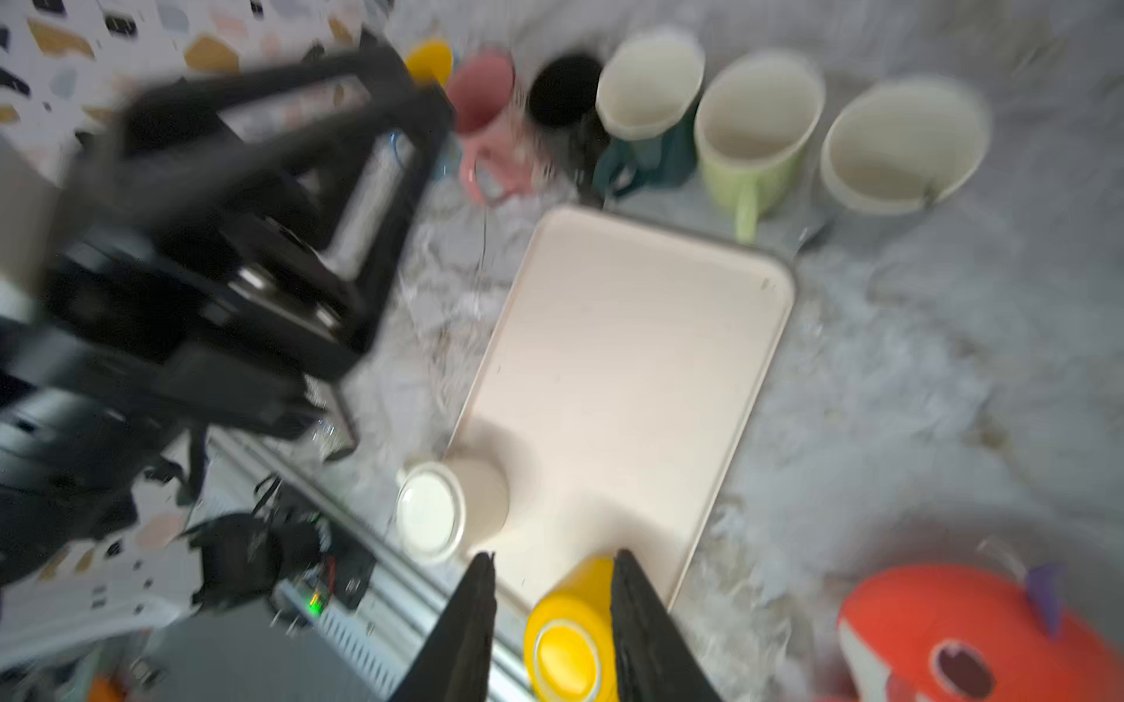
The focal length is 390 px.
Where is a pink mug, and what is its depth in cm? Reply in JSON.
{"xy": [497, 137], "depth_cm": 37.6}
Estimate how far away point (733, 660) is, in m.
0.32
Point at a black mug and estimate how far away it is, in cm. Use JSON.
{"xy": [564, 89], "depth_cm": 39.5}
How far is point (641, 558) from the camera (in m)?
0.36
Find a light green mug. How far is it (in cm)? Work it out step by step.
Pixel: (763, 100)
Opposite edges: (696, 118), (799, 161)
Span in pixels = sqrt((799 - 696)**2 + (161 - 118)**2) = 112 px
Real span ~ 8.0 cm
Distance = focal length * real span / span in pixels = 390 * 8.0 / 112 = 27.9 cm
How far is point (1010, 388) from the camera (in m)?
0.28
